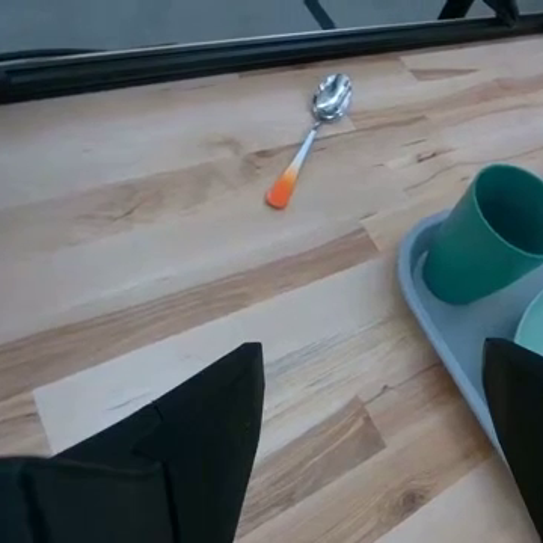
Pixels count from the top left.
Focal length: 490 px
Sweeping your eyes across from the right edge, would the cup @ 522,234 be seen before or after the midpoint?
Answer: before
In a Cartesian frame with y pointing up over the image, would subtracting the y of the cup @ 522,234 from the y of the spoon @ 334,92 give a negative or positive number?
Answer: positive
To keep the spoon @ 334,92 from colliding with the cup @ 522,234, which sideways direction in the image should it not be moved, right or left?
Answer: right
